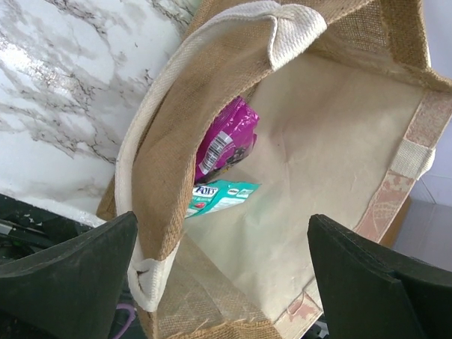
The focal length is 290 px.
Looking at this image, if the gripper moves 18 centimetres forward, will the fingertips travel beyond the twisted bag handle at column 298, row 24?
Yes
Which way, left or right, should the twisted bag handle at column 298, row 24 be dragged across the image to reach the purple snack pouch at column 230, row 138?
Left
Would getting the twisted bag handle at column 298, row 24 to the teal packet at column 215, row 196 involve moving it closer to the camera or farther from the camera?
Farther
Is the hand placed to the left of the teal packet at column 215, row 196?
No
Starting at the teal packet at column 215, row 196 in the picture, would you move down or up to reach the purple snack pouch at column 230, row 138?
Up
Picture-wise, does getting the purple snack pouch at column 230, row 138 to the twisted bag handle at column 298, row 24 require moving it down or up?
Up
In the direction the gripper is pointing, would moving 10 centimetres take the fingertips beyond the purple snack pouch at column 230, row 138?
No
